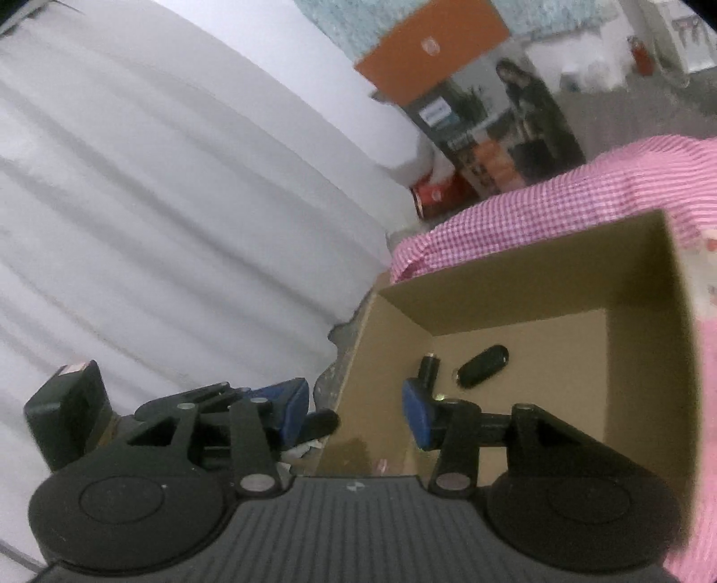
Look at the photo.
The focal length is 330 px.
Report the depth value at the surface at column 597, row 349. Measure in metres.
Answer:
The surface at column 597, row 349 appears at a camera distance of 0.242 metres.
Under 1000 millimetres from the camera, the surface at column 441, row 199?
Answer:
No.
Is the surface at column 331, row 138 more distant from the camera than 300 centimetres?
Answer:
No.
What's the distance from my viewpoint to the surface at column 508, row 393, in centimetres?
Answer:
From the lens, the surface at column 508, row 393 is about 29.4 centimetres away.
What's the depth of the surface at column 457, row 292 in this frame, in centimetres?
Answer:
The camera sees the surface at column 457, row 292 at a depth of 31.6 centimetres.
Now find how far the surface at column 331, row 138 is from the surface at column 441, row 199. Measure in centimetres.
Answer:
A straight line from the surface at column 441, row 199 to the surface at column 331, row 138 would be 49.2 centimetres long.
